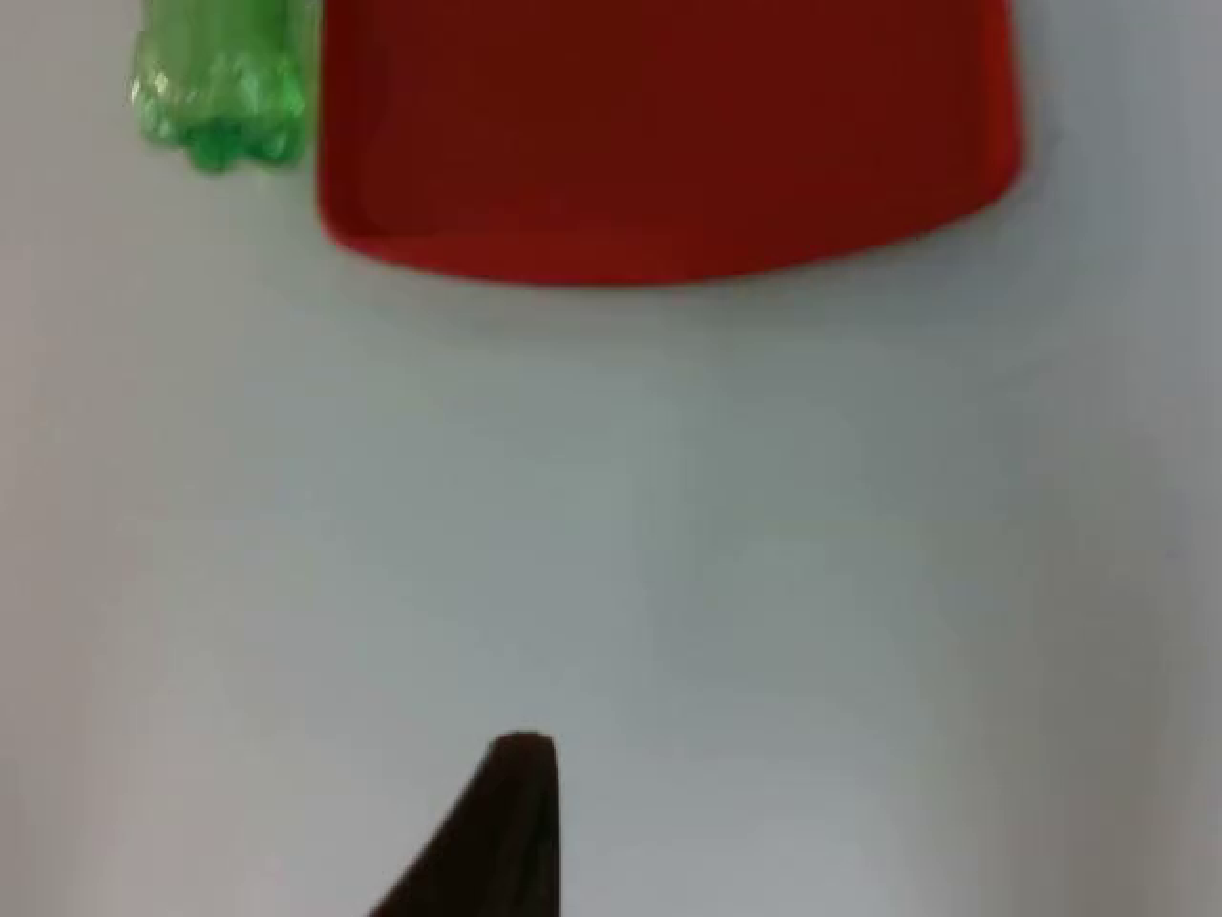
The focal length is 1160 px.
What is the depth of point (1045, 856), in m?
0.35
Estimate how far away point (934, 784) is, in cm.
36.4
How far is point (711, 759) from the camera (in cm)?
37.9
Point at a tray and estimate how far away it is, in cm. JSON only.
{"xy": [667, 132], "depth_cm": 42.5}
